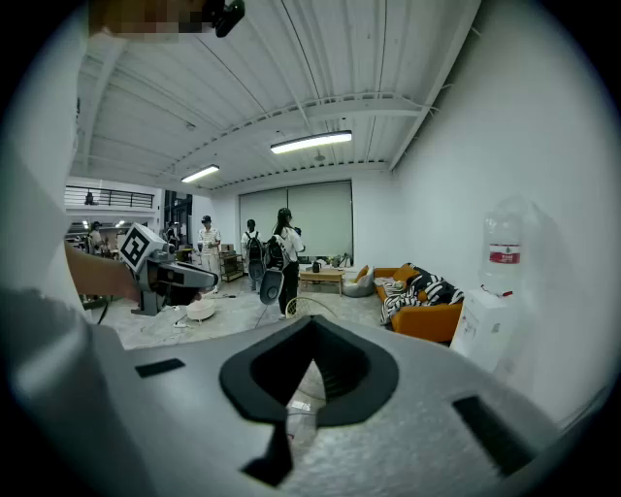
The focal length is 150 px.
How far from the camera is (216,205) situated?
4.20m

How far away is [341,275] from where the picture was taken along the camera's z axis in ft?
9.08

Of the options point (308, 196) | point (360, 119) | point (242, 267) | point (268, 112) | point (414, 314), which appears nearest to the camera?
point (414, 314)

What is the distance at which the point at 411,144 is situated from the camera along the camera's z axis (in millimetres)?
1924

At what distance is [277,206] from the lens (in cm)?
389.7

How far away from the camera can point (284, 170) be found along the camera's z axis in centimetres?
343.2

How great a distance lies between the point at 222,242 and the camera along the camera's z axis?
423.6 cm

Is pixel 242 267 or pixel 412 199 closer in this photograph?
pixel 412 199

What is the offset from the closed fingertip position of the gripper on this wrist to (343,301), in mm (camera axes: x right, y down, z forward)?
(522, 990, 2444)

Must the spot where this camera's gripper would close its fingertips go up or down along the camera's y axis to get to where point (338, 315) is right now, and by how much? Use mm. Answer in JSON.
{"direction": "down", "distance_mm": 1039}

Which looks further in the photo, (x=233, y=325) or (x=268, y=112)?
(x=233, y=325)

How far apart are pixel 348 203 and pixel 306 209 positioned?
3.619 ft

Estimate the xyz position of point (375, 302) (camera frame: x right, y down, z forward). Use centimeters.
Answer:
(106.6, 102.8, 238.9)

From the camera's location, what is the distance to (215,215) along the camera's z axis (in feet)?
13.88

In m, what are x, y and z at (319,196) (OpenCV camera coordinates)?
(0.127, -1.230, 3.659)

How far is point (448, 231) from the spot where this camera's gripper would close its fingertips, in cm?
198.3

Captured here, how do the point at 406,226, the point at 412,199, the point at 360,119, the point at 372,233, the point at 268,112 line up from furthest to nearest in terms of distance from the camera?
1. the point at 372,233
2. the point at 406,226
3. the point at 412,199
4. the point at 360,119
5. the point at 268,112

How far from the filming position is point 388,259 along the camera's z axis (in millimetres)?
3130

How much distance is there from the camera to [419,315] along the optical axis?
43.03 inches

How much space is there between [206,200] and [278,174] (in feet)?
9.51

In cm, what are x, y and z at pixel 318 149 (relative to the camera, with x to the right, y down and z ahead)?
(7.5, -182.9, 252.0)

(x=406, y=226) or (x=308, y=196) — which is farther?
(x=308, y=196)

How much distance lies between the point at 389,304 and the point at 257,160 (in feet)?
11.46

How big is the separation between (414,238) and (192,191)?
5.71 metres

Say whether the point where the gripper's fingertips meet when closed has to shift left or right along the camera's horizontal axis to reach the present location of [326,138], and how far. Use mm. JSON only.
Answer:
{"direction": "right", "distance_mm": 160}

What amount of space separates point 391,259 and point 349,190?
6.348 feet

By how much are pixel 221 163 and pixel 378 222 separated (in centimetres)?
371.5
